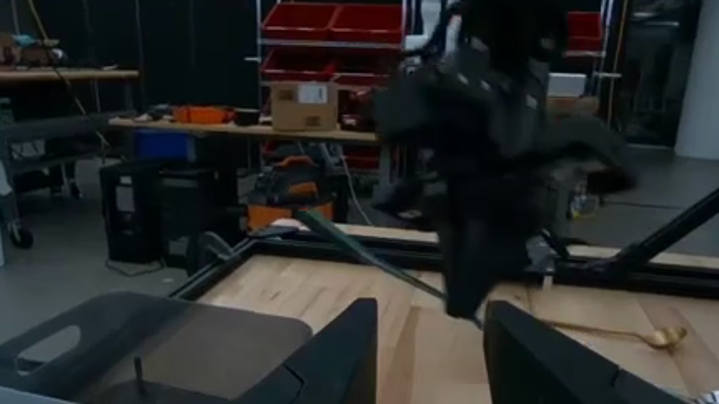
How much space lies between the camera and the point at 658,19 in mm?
4937

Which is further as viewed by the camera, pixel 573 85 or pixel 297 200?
pixel 297 200

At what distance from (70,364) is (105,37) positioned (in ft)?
16.109

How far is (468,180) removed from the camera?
12.49 inches

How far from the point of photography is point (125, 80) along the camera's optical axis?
4.165m

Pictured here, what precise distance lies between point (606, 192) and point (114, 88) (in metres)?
4.502

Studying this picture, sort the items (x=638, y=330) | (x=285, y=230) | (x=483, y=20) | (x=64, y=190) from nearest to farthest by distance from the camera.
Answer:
1. (x=483, y=20)
2. (x=638, y=330)
3. (x=285, y=230)
4. (x=64, y=190)

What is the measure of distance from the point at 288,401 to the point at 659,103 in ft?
19.326

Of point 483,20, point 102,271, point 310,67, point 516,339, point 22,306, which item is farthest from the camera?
point 310,67

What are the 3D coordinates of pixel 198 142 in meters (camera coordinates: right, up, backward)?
(-0.974, 0.360, -3.383)

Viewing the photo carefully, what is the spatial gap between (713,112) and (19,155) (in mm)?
5846

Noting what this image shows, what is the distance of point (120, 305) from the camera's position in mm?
457

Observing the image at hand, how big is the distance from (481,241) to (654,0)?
18.416ft

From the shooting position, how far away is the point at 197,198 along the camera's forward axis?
3.049 metres

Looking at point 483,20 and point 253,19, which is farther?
point 253,19

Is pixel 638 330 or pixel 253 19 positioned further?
pixel 253 19

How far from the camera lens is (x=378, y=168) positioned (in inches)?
135.17

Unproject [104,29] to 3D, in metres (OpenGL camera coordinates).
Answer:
(-2.116, 1.432, -4.694)

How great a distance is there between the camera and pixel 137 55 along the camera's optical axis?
469.3cm

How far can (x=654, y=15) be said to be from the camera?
4.935m

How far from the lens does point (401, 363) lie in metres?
0.507

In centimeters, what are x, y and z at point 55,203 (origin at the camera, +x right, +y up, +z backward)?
(-241.2, -2.1, -442.9)

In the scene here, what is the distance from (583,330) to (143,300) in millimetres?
451
